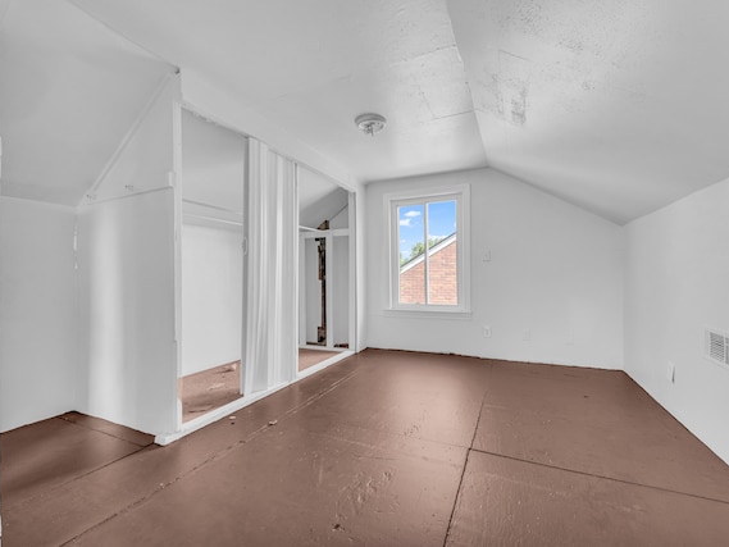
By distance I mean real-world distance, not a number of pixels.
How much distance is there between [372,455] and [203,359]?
247 cm

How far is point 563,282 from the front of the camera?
12.6 ft

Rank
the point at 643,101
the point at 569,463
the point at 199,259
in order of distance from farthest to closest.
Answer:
1. the point at 199,259
2. the point at 569,463
3. the point at 643,101

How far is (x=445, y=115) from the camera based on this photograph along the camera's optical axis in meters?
2.77

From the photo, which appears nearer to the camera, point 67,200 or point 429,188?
point 67,200

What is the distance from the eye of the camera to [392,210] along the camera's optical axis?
4663 millimetres

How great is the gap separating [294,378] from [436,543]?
216 centimetres

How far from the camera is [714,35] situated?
3.33 feet

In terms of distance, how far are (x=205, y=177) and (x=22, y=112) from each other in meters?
1.32

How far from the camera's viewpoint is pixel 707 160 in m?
1.73

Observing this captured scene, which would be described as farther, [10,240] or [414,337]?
[414,337]

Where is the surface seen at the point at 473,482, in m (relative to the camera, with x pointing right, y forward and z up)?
(0.54, 1.72, -1.04)

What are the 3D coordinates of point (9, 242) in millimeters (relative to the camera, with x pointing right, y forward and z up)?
(-2345, 2225, 203)

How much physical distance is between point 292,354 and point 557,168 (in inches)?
112

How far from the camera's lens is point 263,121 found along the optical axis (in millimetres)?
2788

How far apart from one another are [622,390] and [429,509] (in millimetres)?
2490

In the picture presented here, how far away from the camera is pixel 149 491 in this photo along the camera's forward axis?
162 centimetres

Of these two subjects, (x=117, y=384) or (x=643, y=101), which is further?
(x=117, y=384)

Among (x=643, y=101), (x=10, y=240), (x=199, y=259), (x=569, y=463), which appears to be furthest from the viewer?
(x=199, y=259)

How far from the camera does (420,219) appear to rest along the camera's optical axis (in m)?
4.55

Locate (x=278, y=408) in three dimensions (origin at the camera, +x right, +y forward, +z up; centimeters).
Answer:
(-67, 265, -104)

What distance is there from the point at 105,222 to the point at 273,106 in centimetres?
147

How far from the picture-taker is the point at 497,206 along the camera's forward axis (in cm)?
409
